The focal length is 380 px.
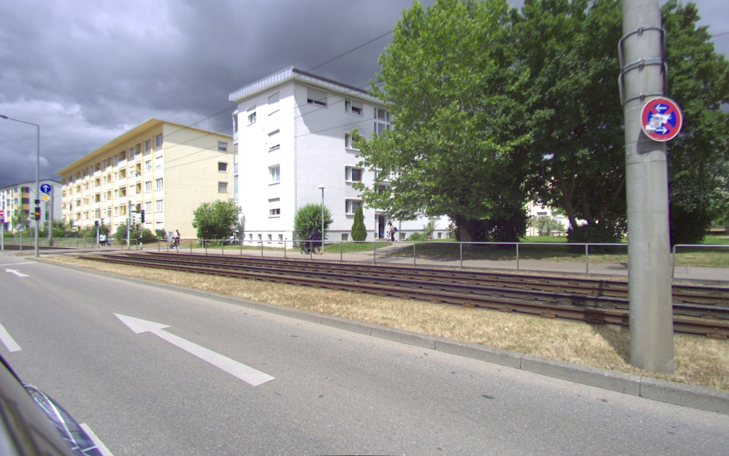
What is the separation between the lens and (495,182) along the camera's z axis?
57.9ft

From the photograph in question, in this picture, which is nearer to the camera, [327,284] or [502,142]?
[327,284]

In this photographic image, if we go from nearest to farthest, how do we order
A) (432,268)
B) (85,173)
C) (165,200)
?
(432,268) → (165,200) → (85,173)

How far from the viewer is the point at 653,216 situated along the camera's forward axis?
18.4 meters

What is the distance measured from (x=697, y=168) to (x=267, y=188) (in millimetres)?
26162

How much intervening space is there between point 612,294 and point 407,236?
1048 inches

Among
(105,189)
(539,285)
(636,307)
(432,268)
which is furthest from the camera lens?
(105,189)

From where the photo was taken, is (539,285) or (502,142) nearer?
(539,285)

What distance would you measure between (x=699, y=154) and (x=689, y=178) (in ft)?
4.86

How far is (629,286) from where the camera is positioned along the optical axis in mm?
9876

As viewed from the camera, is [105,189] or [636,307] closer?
[636,307]

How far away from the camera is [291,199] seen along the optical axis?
28514 mm

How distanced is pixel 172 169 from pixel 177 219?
596 centimetres

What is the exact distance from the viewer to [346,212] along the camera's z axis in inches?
1277

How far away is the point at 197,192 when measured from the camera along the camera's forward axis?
4898 cm

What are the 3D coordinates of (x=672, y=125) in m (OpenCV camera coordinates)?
(12.97, -4.07, 15.65)

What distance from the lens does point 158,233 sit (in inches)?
1771

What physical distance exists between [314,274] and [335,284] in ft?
9.48

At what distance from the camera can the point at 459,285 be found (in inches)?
376

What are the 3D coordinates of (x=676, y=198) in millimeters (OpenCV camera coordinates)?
(13625, -1172, 16278)

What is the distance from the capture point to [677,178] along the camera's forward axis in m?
16.7

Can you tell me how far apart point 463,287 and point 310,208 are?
18375mm

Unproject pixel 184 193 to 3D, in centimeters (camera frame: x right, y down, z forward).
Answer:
(-2202, -410, 4777)
